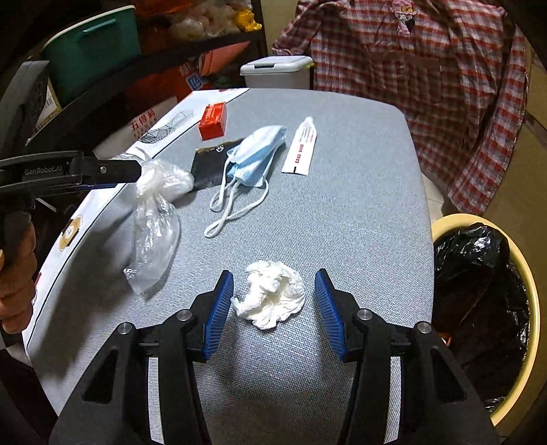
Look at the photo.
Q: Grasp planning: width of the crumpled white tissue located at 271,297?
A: 4 centimetres.
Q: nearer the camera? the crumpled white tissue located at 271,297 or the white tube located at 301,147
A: The crumpled white tissue.
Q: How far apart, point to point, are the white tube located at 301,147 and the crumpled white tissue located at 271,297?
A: 18 centimetres.
